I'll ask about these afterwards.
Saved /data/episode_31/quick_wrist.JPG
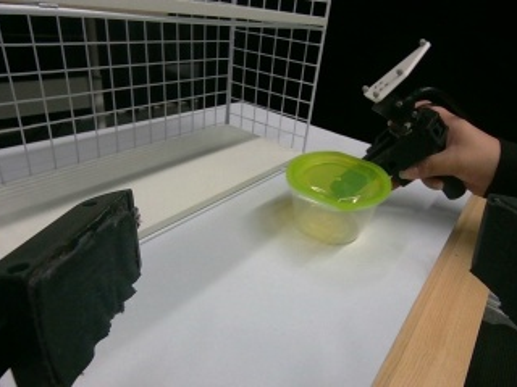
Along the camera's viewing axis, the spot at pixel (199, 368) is 223 millimetres out.
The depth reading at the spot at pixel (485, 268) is 85 millimetres.
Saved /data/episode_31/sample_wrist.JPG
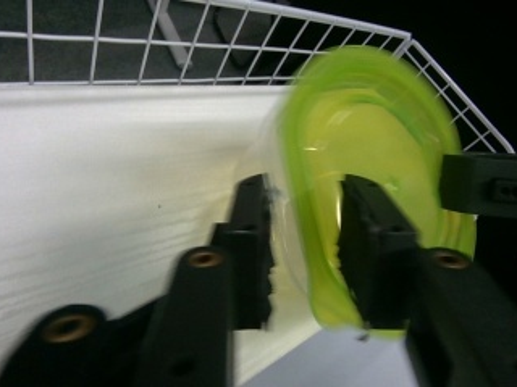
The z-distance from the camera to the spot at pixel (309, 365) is 362 millimetres.
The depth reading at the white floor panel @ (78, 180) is 153 millimetres.
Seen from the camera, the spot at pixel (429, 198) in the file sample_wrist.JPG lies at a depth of 159 millimetres.
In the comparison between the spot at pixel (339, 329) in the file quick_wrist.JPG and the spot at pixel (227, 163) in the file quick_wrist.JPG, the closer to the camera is the spot at pixel (339, 329) in the file quick_wrist.JPG.
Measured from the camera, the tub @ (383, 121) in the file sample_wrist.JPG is 159 millimetres away.
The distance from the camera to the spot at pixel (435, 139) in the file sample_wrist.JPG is 159 millimetres.
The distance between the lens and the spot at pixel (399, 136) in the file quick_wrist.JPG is 369 millimetres.
